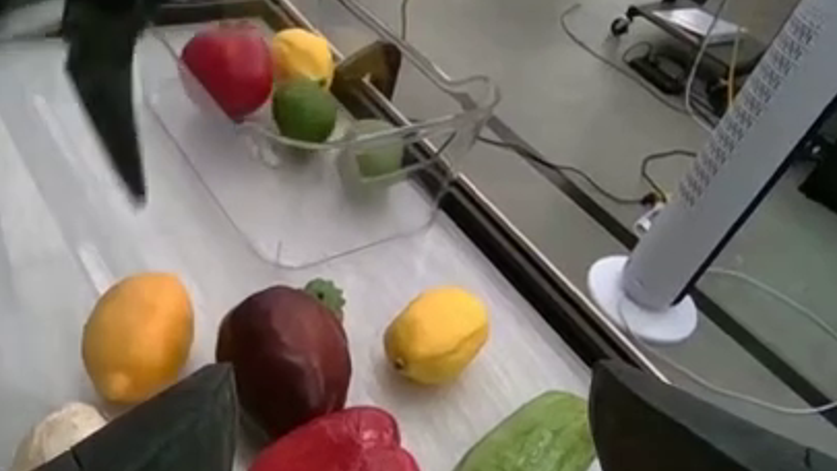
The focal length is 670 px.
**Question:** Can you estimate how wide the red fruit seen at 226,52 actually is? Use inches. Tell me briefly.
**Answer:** That'd be about 2.7 in.

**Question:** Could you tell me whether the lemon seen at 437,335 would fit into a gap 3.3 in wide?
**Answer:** yes

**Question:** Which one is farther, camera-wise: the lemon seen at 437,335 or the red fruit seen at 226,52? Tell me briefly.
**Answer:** The red fruit is further.

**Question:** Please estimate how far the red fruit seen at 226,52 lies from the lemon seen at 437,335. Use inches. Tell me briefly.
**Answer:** roughly 10.7 in

